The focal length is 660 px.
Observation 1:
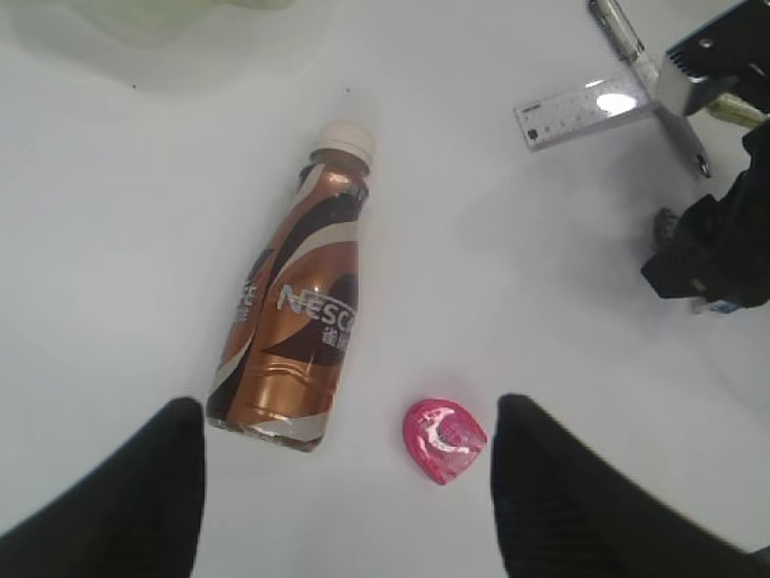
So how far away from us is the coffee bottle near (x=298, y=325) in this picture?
0.300 meters

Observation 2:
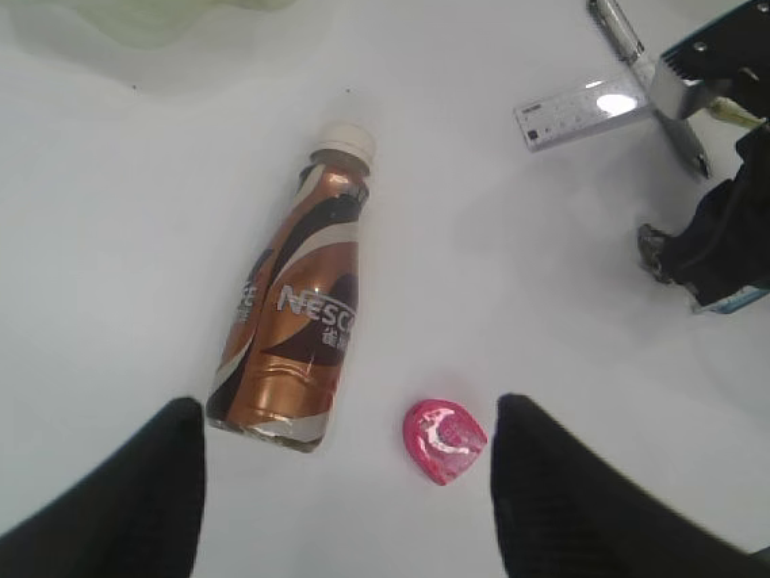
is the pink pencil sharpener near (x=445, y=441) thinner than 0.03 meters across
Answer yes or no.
No

